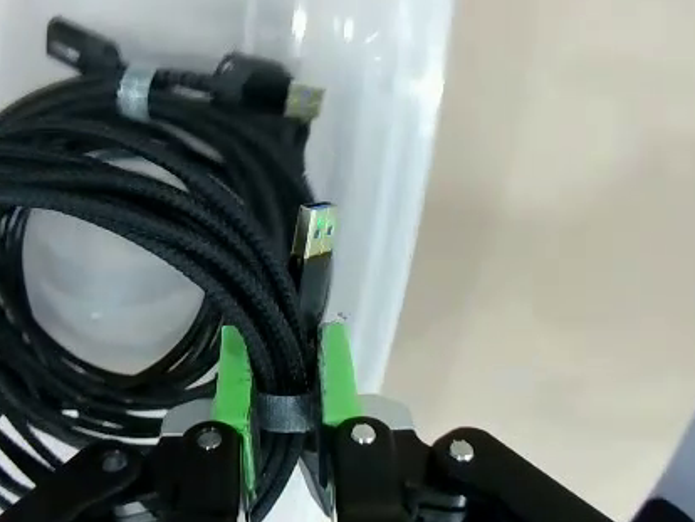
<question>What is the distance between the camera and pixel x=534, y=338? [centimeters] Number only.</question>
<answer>35.0</answer>
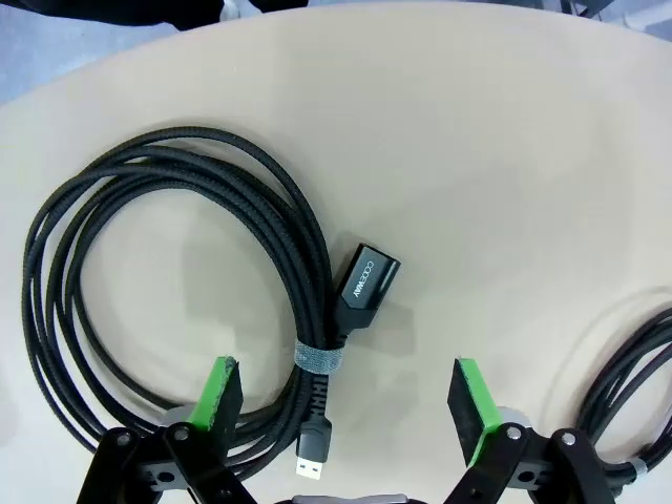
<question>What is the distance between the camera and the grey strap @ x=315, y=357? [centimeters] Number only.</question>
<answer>14.3</answer>
